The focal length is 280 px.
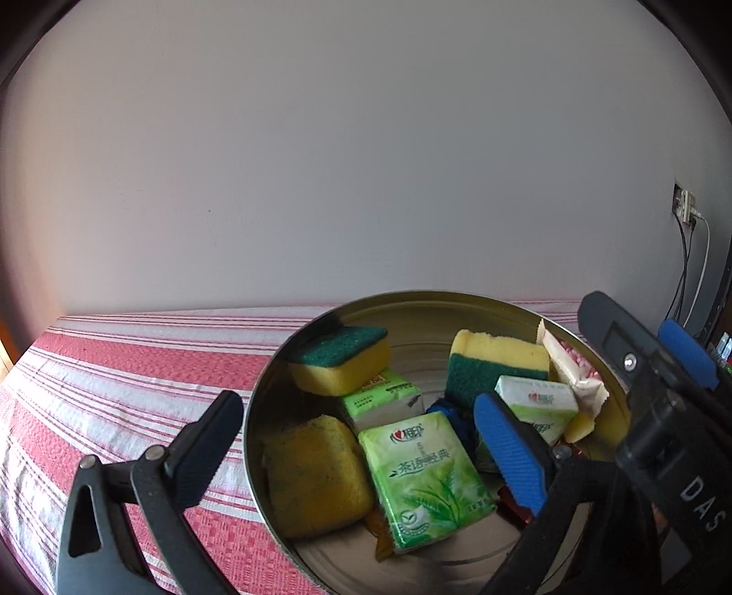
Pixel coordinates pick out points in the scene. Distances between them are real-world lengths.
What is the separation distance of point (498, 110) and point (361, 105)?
16.8 cm

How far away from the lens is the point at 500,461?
7.8cm

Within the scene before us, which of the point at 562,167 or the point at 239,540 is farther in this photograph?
the point at 562,167

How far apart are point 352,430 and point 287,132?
30.1 cm

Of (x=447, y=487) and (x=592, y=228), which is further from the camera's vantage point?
(x=592, y=228)

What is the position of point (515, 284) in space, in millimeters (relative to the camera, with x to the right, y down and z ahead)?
(234, -41, 370)

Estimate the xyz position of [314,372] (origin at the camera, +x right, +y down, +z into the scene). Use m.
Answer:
(-0.028, 0.039, 0.177)

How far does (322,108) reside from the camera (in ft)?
0.812

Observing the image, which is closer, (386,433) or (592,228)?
(386,433)

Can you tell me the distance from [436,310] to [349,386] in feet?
0.408

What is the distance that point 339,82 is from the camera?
0.230 metres

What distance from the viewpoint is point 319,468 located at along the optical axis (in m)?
0.134

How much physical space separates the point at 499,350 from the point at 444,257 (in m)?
0.208

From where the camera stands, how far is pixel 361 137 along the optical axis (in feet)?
0.878

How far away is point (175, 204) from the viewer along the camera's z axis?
29.3 cm

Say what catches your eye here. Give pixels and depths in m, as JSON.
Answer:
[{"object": "striped tabletop", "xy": [137, 367], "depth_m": 0.251}, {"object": "tissue pack", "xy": [425, 475], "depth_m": 0.120}]

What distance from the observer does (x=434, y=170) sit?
288mm

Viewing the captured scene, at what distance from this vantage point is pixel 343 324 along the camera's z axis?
23.2 centimetres
